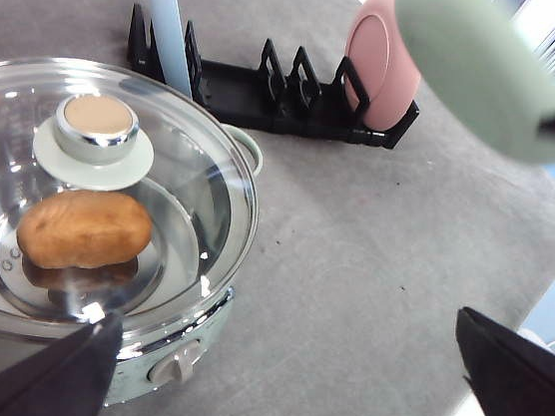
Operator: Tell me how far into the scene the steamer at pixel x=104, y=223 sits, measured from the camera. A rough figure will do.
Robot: 35 cm
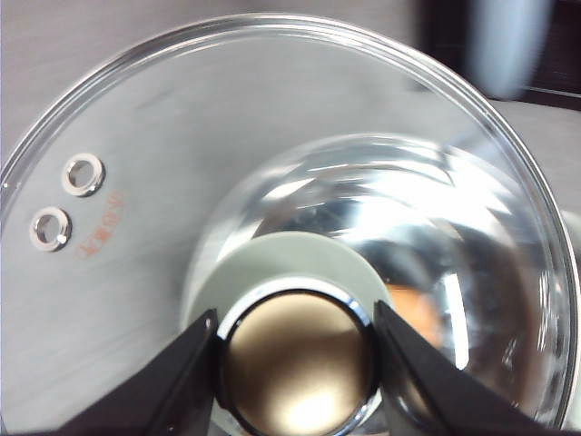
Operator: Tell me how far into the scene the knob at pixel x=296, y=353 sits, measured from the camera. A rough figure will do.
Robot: 11 cm
